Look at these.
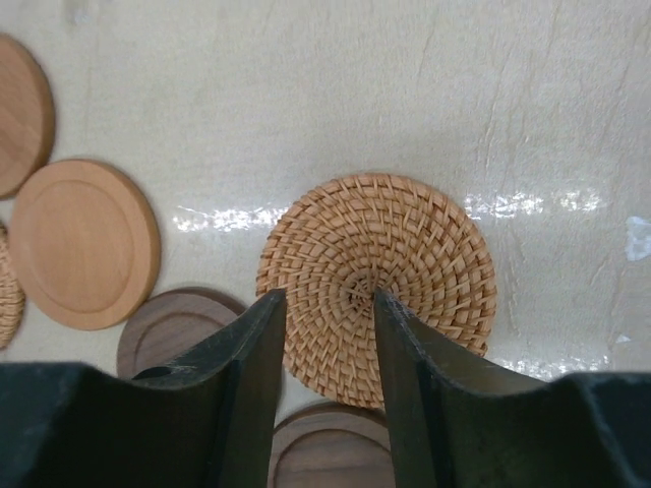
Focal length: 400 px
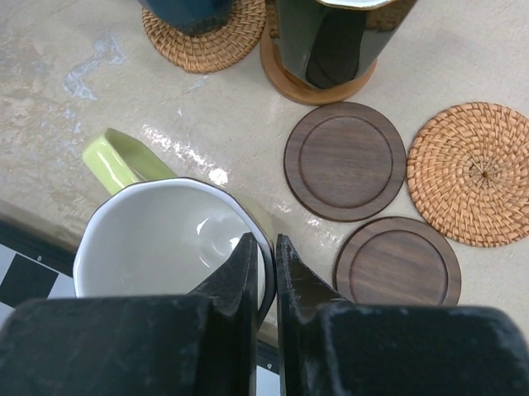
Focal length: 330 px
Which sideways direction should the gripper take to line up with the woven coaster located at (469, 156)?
Right

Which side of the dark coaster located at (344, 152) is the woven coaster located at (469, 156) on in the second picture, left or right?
Right

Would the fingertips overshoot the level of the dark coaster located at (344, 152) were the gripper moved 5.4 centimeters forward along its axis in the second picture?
Nope

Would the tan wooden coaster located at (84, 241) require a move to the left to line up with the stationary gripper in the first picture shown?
Nope

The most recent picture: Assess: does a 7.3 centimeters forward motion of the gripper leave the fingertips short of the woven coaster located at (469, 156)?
Yep

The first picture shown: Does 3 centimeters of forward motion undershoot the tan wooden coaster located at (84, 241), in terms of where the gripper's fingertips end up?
Yep

